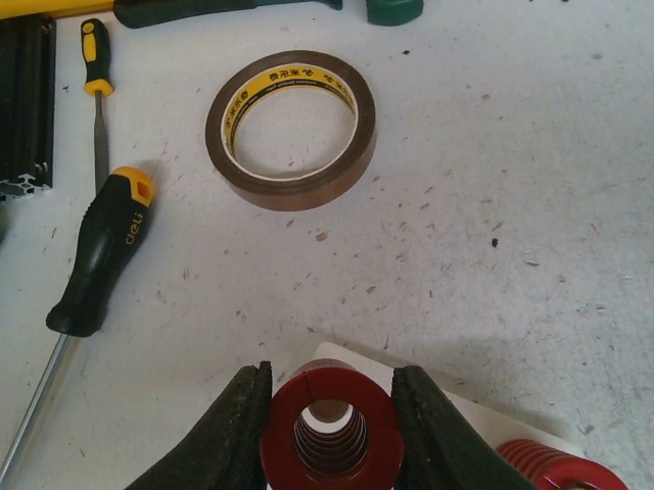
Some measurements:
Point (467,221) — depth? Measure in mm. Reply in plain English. From the lens, point (467,221) is about 214 mm away.
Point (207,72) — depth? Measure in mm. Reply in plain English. From the lens, point (207,72) is about 271 mm away.
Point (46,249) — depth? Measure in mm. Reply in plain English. From the lens, point (46,249) is about 242 mm away.
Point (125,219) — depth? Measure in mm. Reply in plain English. From the lens, point (125,219) is about 216 mm away.
